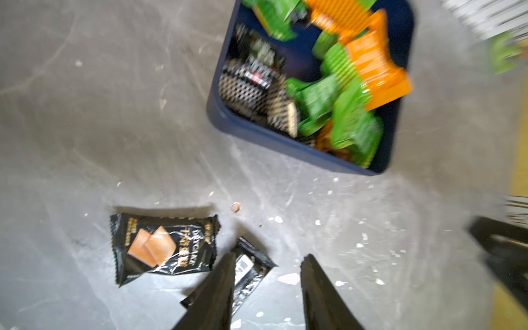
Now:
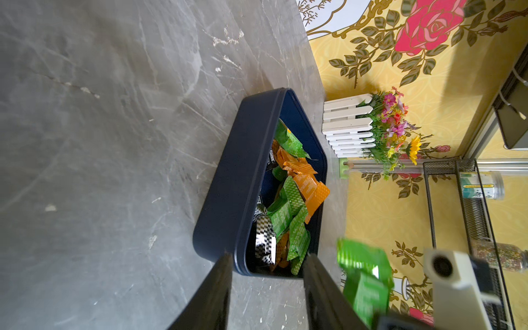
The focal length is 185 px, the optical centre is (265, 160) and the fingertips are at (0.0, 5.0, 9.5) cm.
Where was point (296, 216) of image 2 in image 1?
[346, 93]
